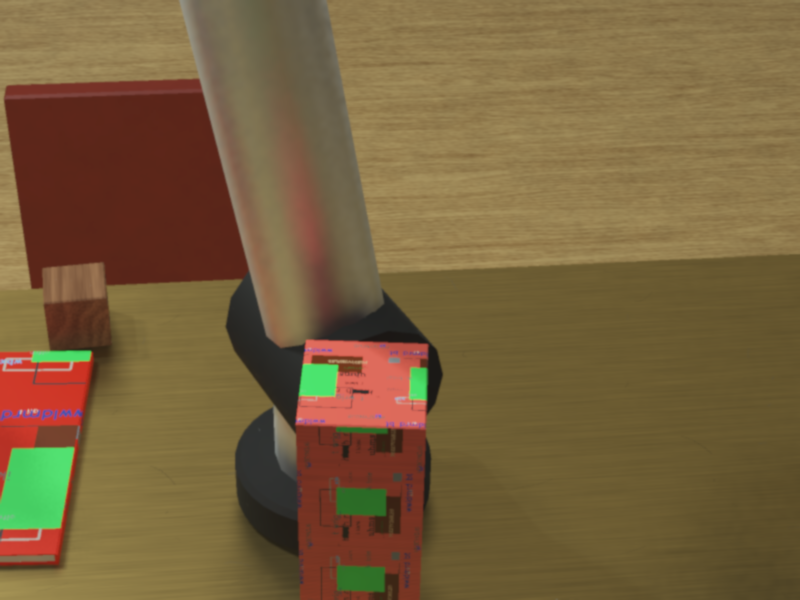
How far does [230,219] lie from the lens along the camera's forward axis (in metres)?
2.533

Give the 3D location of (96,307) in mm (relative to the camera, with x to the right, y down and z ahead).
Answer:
(-226, 6, 1201)

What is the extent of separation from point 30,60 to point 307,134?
267.4cm

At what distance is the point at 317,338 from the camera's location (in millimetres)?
972

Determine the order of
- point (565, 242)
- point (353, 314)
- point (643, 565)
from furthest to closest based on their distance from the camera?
point (565, 242) → point (643, 565) → point (353, 314)

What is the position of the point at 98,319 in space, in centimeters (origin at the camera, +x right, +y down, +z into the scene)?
(-22.6, 1.5, 120.8)

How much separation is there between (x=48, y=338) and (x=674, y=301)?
1.605ft

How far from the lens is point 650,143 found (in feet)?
10.467

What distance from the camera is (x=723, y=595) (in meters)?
1.031

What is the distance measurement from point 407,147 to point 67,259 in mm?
852

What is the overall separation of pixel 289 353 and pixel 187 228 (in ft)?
5.189

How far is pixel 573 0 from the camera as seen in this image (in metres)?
3.694

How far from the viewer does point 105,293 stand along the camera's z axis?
1201 millimetres

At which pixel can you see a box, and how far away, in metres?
[361, 469], 0.870 metres

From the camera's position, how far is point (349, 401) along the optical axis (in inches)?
34.15

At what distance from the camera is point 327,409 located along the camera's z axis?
33.92 inches

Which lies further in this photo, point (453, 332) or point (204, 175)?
point (204, 175)

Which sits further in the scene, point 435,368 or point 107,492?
point 107,492
